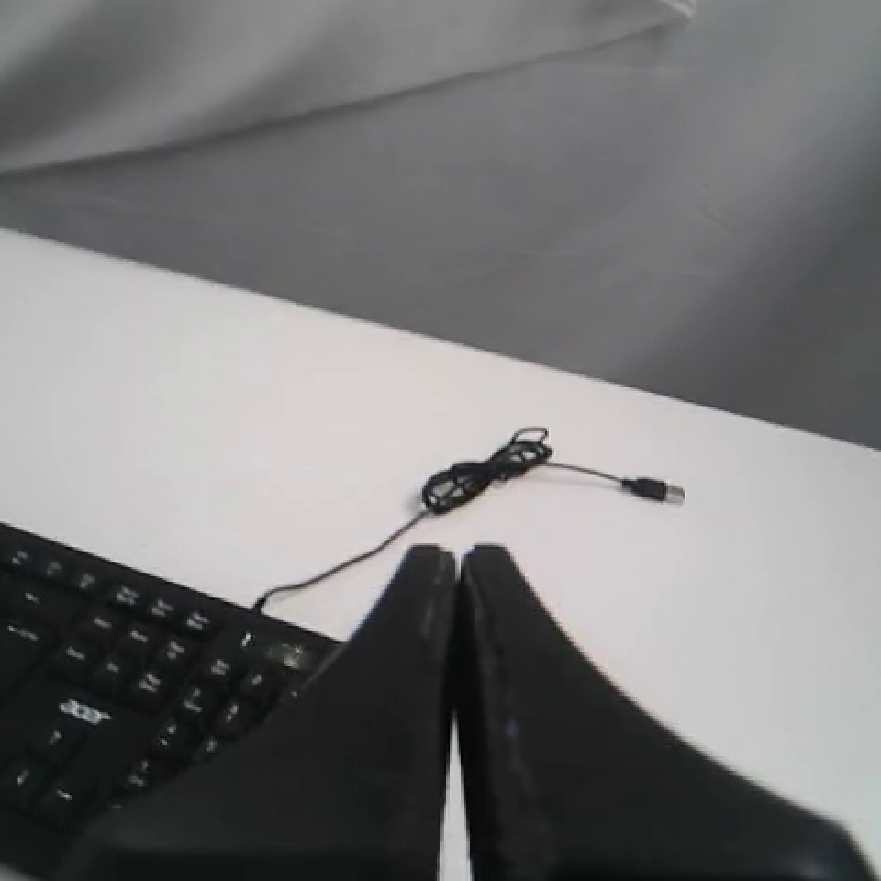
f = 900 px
the keyboard at x=44, y=680 horizontal side vs hand: left
the keyboard at x=44, y=680 distance to camera: 384 millimetres
